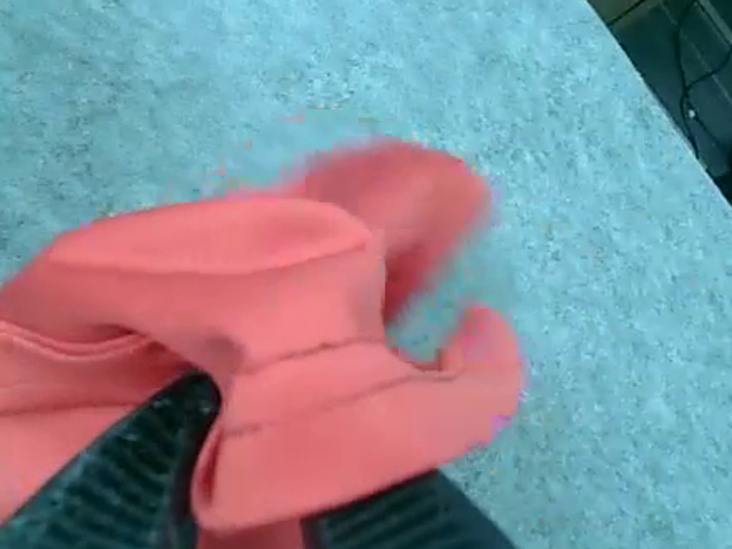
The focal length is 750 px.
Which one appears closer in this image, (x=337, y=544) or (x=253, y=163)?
(x=337, y=544)

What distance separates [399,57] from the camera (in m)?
0.365

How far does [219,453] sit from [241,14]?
0.911 feet

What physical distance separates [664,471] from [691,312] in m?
0.079

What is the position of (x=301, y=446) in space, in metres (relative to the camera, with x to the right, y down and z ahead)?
(-0.009, 0.025, 0.107)

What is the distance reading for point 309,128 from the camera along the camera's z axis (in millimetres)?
344

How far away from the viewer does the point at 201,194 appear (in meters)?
0.317

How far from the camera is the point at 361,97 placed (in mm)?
355

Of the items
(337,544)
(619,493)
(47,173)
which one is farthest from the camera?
(619,493)

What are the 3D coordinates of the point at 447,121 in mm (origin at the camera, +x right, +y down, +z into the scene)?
(39, -73, 367)

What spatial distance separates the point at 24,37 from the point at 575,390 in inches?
11.37

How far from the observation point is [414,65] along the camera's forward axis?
0.367 metres

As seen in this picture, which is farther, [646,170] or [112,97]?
[646,170]

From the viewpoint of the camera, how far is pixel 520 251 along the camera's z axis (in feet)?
1.201

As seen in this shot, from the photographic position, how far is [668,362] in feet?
1.244

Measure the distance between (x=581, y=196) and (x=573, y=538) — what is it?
6.30 inches

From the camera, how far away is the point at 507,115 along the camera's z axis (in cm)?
37.8
